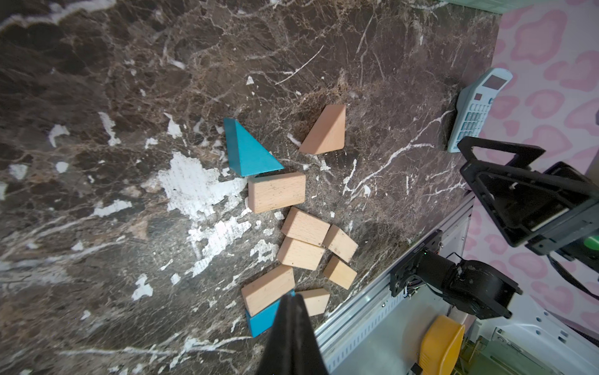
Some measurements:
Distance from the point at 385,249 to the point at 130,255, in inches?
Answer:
15.3 inches
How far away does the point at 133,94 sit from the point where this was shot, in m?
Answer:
0.139 meters
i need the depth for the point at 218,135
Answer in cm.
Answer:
17.5 centimeters
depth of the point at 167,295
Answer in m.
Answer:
0.185 meters
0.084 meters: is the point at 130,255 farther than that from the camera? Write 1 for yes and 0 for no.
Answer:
1
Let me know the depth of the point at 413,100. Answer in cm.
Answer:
32.1 centimeters
